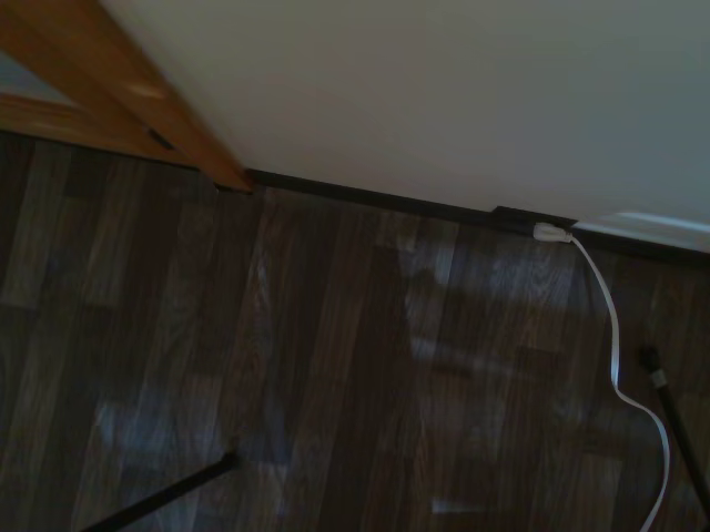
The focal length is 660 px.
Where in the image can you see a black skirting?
(367, 201)

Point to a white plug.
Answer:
(551, 233)

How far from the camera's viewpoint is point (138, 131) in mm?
900

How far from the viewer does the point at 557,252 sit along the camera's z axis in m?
1.18
